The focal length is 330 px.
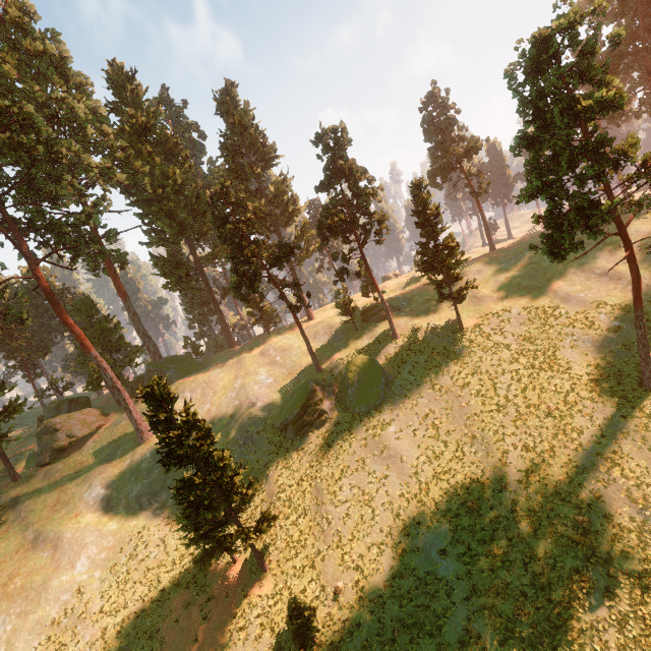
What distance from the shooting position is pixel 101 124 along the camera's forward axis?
5144cm

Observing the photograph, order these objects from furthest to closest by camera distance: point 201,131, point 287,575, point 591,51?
point 201,131 > point 287,575 > point 591,51

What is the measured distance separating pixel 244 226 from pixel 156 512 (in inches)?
1180

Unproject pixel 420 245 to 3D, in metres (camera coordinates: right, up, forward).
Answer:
(10.01, 8.40, 34.25)

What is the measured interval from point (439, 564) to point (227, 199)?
116 feet

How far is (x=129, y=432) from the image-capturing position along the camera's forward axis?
41.4m

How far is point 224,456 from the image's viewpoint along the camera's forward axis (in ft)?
72.1

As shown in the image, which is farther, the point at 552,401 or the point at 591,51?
the point at 552,401

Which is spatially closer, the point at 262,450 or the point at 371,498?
the point at 371,498

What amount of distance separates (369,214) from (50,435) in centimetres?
4776

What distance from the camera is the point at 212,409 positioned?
41750 mm

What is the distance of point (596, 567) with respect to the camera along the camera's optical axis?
17.7 meters

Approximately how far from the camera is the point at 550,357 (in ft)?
93.2

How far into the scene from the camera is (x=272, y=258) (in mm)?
33781

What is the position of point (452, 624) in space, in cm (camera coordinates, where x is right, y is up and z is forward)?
(720, -1698, 1852)

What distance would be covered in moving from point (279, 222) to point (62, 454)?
44481 millimetres

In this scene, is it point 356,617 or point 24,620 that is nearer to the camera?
point 356,617

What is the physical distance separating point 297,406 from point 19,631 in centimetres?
2650

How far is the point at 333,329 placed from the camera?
156 feet

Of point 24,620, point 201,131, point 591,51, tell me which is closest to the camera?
point 591,51

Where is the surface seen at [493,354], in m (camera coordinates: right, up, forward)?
(15.95, -2.75, 30.84)

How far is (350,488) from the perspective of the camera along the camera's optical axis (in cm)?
2636

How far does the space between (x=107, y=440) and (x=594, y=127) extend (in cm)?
5569
